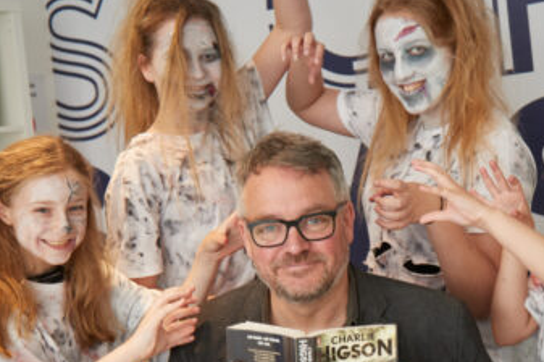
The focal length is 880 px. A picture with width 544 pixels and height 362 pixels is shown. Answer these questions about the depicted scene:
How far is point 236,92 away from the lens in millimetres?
2968

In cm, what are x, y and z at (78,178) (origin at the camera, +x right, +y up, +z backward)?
(-51, 0, -240)

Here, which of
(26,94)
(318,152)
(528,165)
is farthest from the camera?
(26,94)

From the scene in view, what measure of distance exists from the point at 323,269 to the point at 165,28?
3.73 feet

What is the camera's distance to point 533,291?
238cm

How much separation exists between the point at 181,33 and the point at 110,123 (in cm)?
94

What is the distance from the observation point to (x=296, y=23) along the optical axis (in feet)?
10.4

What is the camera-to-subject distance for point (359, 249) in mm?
4049

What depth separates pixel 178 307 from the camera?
7.11 feet

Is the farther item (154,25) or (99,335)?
(154,25)

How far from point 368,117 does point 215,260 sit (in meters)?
0.84

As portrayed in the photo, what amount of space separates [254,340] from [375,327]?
258 millimetres

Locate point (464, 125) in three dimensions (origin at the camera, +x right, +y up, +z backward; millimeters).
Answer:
(577, 168, -2641)

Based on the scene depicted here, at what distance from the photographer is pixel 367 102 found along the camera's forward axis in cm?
311

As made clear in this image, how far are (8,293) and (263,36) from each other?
226 centimetres

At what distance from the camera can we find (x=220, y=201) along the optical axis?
2833mm

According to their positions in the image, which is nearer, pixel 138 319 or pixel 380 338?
pixel 380 338

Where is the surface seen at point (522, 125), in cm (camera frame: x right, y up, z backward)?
(100, 22, -351)

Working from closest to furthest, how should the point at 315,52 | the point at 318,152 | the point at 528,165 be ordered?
1. the point at 318,152
2. the point at 528,165
3. the point at 315,52

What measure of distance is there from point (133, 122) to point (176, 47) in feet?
1.13

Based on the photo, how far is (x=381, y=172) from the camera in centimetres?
281

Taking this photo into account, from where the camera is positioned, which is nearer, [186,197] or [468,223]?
[468,223]

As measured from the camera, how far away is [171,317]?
7.06 ft
